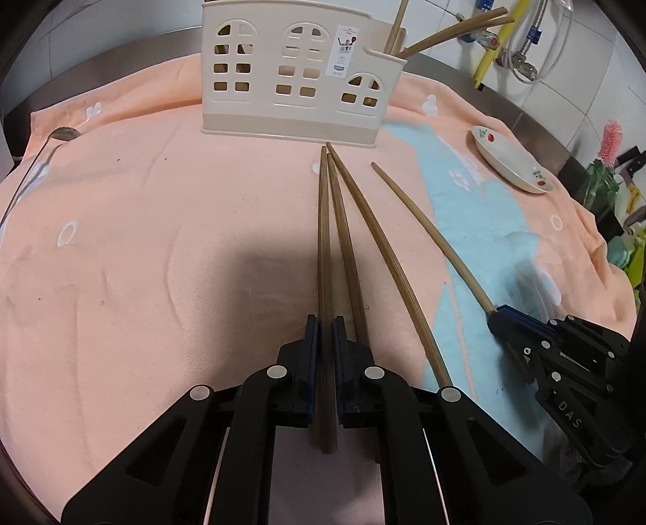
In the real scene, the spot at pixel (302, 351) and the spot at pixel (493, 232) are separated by 232 millimetres, point to point.
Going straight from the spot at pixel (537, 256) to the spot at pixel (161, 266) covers 358 millimetres.
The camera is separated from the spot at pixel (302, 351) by 91 millimetres.
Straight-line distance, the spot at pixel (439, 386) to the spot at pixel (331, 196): 154 millimetres.
